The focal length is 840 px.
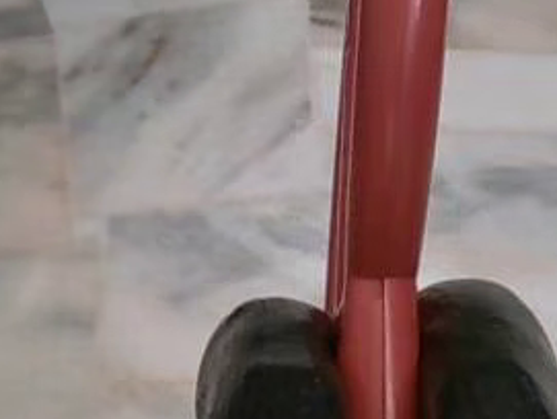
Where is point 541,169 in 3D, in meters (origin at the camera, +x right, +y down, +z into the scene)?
(0.287, -0.042, 0.901)

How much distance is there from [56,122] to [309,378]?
1031 mm

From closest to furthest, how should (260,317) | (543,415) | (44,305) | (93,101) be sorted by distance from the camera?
(543,415), (260,317), (44,305), (93,101)

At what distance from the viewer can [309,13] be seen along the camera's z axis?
3.540 feet

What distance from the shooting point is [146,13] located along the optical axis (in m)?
1.132

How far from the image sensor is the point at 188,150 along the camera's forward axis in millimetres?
996

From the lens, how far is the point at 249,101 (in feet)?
3.344

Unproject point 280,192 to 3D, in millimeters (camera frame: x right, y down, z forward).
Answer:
(4, -17, 941)

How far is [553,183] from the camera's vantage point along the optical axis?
0.889 m

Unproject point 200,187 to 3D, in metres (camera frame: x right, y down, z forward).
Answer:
(-0.088, -0.022, 0.964)

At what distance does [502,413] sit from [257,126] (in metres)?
0.939

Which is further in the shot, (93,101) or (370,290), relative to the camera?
(93,101)

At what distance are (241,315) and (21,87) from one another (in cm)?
107.2

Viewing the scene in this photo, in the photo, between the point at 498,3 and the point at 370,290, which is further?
the point at 498,3

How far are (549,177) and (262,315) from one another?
86.0cm

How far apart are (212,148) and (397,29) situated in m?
0.917

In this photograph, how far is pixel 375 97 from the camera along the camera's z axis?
80 mm

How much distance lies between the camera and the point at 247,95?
1024 millimetres

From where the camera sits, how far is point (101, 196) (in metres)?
0.984

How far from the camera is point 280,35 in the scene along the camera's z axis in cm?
106.7

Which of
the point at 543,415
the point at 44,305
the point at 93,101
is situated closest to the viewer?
the point at 543,415
